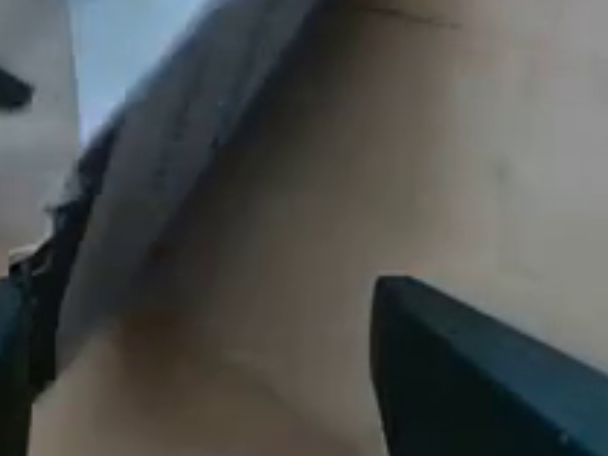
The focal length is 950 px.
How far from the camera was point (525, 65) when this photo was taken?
12.0 cm

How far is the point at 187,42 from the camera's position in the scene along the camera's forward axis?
0.122 m

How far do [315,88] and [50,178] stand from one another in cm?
4.7

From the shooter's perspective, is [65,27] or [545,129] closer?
[545,129]

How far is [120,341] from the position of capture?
0.135 metres

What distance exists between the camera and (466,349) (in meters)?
0.088

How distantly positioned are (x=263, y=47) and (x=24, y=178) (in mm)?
48

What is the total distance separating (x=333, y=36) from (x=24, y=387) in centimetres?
6.8

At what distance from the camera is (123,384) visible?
13.3cm

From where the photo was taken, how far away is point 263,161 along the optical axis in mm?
132

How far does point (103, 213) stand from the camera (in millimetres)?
124

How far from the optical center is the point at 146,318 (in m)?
0.134

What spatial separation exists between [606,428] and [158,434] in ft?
0.228

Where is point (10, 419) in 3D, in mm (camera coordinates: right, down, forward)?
(-28, 18, 86)

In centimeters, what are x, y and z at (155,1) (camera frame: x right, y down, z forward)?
(-2.4, -3.6, 14.7)

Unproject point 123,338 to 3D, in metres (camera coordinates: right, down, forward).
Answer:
(-0.026, 0.016, 0.135)

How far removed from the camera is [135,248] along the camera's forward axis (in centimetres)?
13.2

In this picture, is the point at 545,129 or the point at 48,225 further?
the point at 48,225

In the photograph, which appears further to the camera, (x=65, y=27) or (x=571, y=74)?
(x=65, y=27)

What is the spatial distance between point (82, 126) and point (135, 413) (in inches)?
1.86
